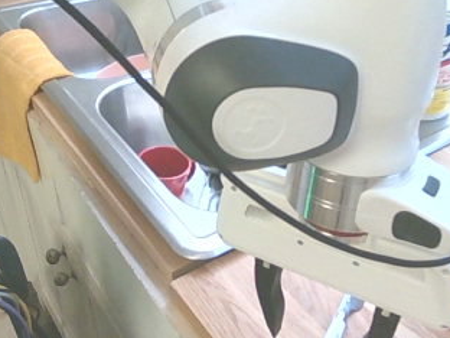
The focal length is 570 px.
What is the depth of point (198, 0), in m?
0.349
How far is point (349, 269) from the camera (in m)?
0.428
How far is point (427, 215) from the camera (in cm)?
36.1
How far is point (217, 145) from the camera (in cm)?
31.6
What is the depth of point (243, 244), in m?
0.476
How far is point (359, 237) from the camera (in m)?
0.405
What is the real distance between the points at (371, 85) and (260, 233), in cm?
17.5
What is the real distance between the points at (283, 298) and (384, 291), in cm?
11.8
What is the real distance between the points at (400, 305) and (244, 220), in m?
0.133
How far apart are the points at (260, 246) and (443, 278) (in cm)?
14.2
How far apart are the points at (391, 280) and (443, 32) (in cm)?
18.1
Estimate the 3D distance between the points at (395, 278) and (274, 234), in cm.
9.6
